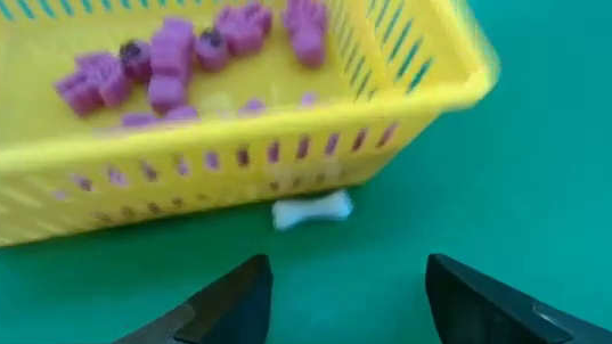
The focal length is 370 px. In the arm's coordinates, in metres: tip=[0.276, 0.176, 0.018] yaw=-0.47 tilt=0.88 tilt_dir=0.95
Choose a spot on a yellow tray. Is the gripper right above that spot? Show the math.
Yellow tray: at (425, 96)
Where the gripper would land: (338, 287)
Offset right in the image ≈ 0.007 m
Offset up in the image ≈ 0.026 m
Image right, in the arm's axes = (cos(yaw), sin(yaw)) = (cos(-0.47), sin(-0.47)) = (0.892, -0.453)
Image up, in the arm's axes = (-sin(yaw), cos(yaw)) = (0.453, 0.892)
Move = offset right * image right + offset up * image up = 0.007 * (0.892, -0.453) + 0.026 * (0.453, 0.892) = (0.018, 0.020) m
Goal = tip + move = (0.276, 0.176) + (0.018, 0.020) = (0.294, 0.196) m
Distance to move = sqrt(0.018^2 + 0.020^2) = 0.027 m
Lined up (within 0.02 m)? 0.027 >= 0.02, so no
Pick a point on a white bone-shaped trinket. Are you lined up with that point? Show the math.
White bone-shaped trinket: at (311, 211)
Where the gripper would land: (338, 287)
Offset right in the image ≈ -0.010 m
Offset up in the image ≈ 0.025 m
Image right, in the arm's axes = (cos(yaw), sin(yaw)) = (cos(-0.47), sin(-0.47)) = (0.892, -0.453)
Image up, in the arm's axes = (-sin(yaw), cos(yaw)) = (0.453, 0.892)
Move = offset right * image right + offset up * image up = -0.010 * (0.892, -0.453) + 0.025 * (0.453, 0.892) = (0.002, 0.027) m
Goal = tip + move = (0.276, 0.176) + (0.002, 0.027) = (0.278, 0.203) m
Distance to move = sqrt(0.002^2 + 0.027^2) = 0.027 m
Lined up (within 0.02 m)? 0.027 >= 0.02, so no
